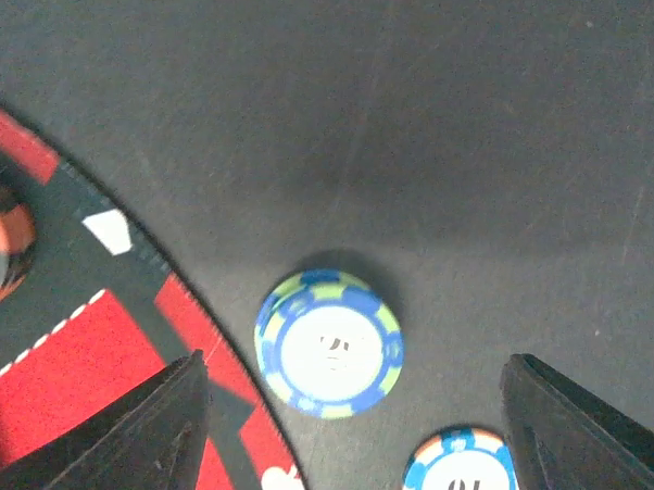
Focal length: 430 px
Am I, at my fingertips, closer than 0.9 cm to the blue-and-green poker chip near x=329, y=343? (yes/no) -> no
